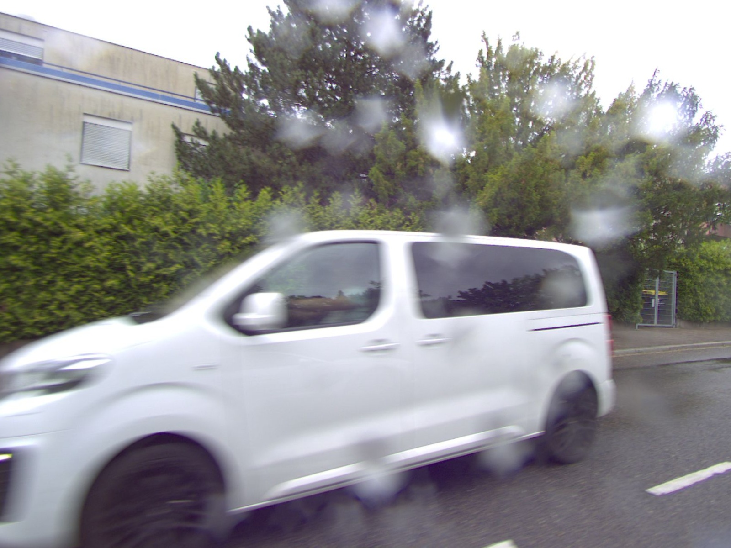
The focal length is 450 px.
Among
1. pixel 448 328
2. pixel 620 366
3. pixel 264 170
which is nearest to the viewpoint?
pixel 448 328

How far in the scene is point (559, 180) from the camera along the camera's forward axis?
10474 mm

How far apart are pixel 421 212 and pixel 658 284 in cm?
1166

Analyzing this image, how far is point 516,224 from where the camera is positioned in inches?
504

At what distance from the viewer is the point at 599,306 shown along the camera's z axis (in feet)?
13.6

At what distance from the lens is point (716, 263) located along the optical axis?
17470mm

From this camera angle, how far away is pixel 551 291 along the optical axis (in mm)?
3706

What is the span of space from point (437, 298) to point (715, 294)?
19487 millimetres

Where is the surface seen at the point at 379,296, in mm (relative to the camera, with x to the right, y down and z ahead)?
(99, 150, 3075)

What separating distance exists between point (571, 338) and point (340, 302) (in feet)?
7.37

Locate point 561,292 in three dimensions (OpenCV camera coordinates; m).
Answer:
(1.75, 0.16, 3.97)

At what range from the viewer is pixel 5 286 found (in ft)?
24.4

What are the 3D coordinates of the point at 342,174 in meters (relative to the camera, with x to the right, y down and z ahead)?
(-0.68, -2.89, 13.66)

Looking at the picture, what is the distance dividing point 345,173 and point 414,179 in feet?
9.59

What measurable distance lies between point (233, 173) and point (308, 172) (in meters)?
2.18

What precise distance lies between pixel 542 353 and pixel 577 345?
0.47 metres

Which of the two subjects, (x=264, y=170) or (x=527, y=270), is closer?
(x=527, y=270)

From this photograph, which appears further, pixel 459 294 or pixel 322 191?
pixel 322 191

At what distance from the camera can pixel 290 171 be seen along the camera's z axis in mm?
12388

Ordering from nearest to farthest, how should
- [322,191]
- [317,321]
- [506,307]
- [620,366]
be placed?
[317,321], [506,307], [620,366], [322,191]

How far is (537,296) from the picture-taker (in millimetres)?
3774

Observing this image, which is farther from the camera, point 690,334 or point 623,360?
point 690,334

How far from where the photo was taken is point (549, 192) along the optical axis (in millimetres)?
10317
